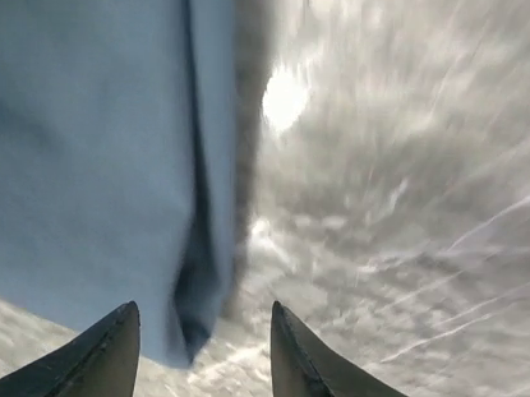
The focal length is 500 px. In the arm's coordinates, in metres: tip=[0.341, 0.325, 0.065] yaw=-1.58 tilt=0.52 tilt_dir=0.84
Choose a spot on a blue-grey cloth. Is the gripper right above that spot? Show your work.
Blue-grey cloth: pixel (19, 110)
Spot straight below the gripper: (261, 238)
Offset right in the picture ~ -0.088 m
Offset up in the picture ~ 0.044 m
Picture right, in the arm's axes = (cos(yaw), sin(yaw)) = (cos(-1.58), sin(-1.58)) = (-0.009, -1.000)
Picture up, in the arm's axes = (-sin(yaw), cos(yaw)) = (1.000, -0.009)
Move = offset right * picture right + offset up * picture up = -0.088 * (-0.009, -1.000) + 0.044 * (1.000, -0.009) = (0.045, 0.088) m
Goal = tip + move = (0.341, 0.325) + (0.045, 0.088) = (0.386, 0.413) m
Length of the move = sqrt(0.045**2 + 0.088**2) = 0.099 m
Lined up (within 0.02 m)? 0.099 >= 0.02, so no
